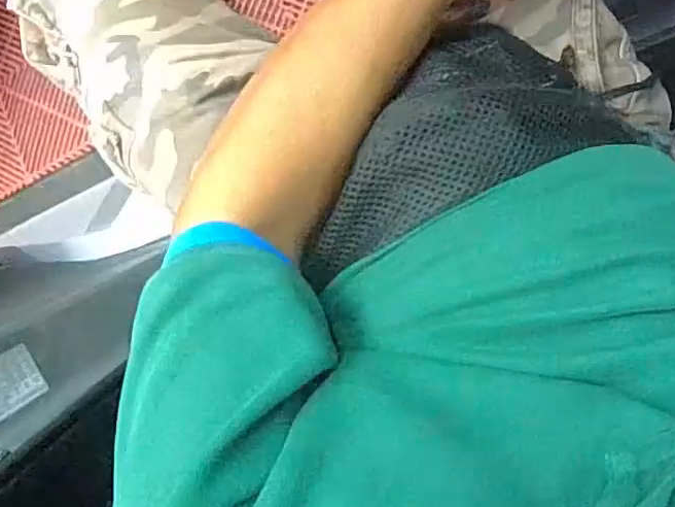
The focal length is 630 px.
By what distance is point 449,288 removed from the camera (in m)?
0.291

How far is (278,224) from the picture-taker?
318 millimetres

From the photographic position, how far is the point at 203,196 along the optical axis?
31.5 cm

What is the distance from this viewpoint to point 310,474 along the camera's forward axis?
0.226 m

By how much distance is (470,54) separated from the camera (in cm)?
33.3

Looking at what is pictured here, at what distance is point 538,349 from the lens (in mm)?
263

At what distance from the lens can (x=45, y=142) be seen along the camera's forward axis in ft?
3.637
